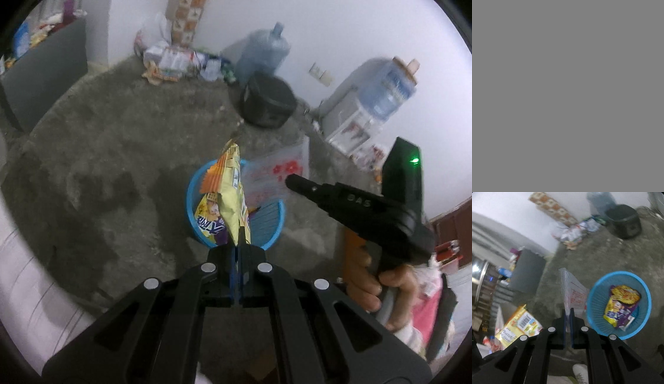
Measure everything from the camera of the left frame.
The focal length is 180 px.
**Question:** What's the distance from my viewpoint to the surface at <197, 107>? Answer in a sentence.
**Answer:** The z-distance from the camera to the surface at <197, 107> is 797 mm.

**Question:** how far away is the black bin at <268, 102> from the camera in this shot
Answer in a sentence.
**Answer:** The black bin at <268, 102> appears at a camera distance of 710 mm.

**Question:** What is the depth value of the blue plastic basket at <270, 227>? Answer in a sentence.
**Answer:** The distance between the camera and the blue plastic basket at <270, 227> comes out to 468 mm.

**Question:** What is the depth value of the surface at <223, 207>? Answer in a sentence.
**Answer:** Looking through the camera, the surface at <223, 207> is about 97 mm away.

